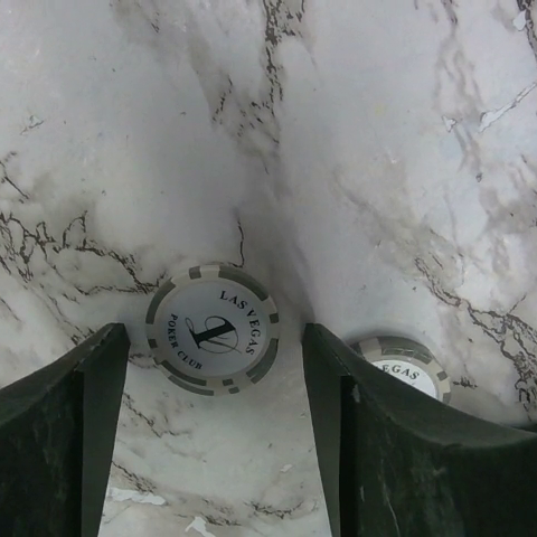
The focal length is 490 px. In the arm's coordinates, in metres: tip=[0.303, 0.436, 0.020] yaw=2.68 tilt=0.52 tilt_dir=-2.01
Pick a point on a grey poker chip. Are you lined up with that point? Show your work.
Grey poker chip: at (213, 310)
Going straight down, the gripper lands at: (217, 331)
Gap right in the image ≈ 0.000 m
Gap up in the image ≈ 0.008 m
Image right, in the arm's axes = (cos(yaw), sin(yaw)) = (cos(2.68), sin(2.68)) = (-0.895, 0.445)
Image up, in the arm's axes = (-sin(yaw), cos(yaw)) = (-0.445, -0.895)
Move = gap right × image right + gap up × image up = 0.000 × (-0.895, 0.445) + 0.008 × (-0.445, -0.895) = (-0.004, -0.007) m
Target = tip + move = (0.303, 0.436) + (-0.004, -0.007) = (0.299, 0.429) m
Length of the move = √((-0.004)² + (-0.007)²) = 0.008 m
Lined up (within 0.02 m)? 0.008 < 0.02, so yes
